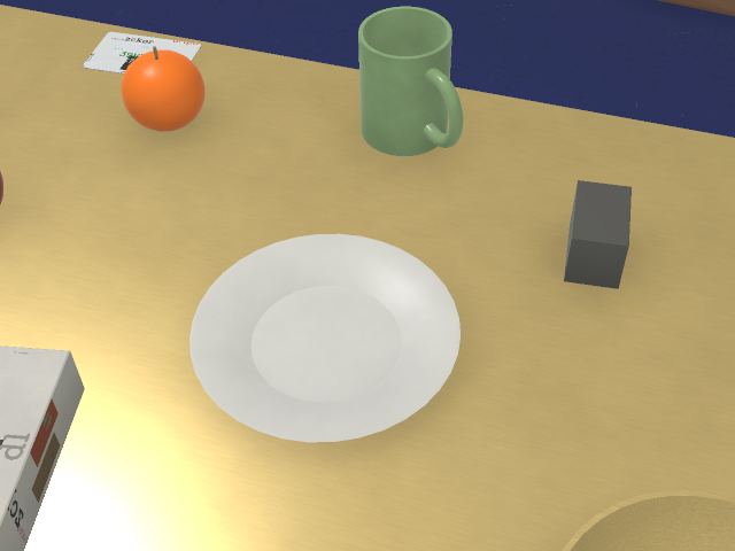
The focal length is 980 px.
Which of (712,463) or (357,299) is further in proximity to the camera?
(357,299)

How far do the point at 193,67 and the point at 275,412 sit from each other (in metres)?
0.300

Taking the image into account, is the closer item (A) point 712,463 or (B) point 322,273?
(A) point 712,463

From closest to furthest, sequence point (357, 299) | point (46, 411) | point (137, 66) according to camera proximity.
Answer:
point (46, 411) → point (357, 299) → point (137, 66)

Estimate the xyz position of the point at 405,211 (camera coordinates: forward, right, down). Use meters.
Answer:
(0.689, 0.027, -0.045)

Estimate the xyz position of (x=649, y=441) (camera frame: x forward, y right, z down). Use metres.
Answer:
(0.556, 0.159, 0.094)

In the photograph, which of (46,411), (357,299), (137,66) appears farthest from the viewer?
(137,66)

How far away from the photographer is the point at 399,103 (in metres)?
0.695

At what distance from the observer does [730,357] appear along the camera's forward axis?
0.595 meters

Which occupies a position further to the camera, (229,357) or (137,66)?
(137,66)

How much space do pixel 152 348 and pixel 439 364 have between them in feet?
0.584

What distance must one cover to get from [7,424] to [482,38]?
5.223ft

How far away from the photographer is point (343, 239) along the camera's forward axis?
0.649 metres

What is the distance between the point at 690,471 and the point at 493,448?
0.108 meters

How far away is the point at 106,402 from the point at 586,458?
0.279 m

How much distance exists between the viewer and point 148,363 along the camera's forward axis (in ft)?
1.971

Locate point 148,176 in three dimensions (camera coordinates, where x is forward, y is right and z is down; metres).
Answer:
(0.720, -0.160, -0.073)

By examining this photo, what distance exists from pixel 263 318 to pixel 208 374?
0.197ft

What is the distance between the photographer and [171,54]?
0.729 meters

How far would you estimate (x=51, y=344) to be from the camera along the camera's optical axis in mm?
612

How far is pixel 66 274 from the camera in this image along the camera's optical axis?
65.3 centimetres

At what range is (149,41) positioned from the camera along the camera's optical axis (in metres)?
0.837

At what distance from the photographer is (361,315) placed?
61.9cm
